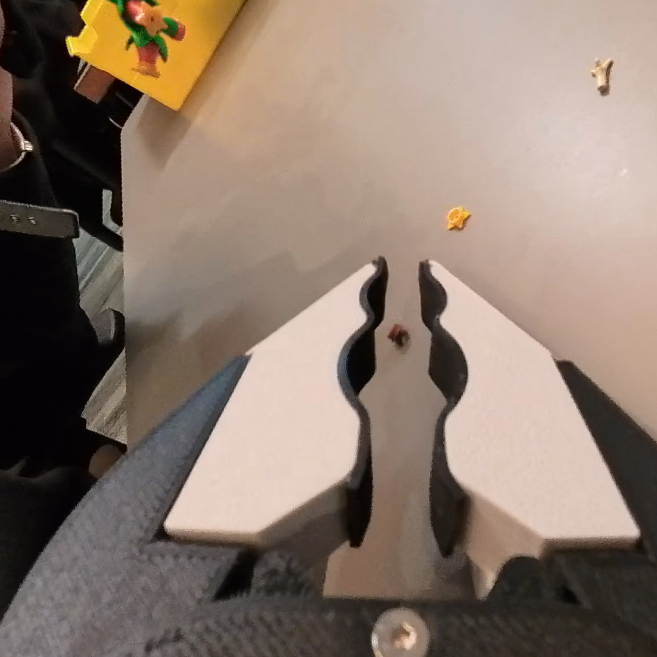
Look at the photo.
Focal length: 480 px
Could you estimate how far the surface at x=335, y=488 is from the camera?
approx. 7 cm
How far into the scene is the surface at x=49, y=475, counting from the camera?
approx. 36 cm
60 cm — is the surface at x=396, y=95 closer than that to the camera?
yes
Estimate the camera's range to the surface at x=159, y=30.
approx. 18 cm
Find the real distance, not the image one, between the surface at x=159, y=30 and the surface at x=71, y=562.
approx. 18 cm
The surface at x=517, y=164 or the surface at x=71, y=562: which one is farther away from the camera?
the surface at x=517, y=164
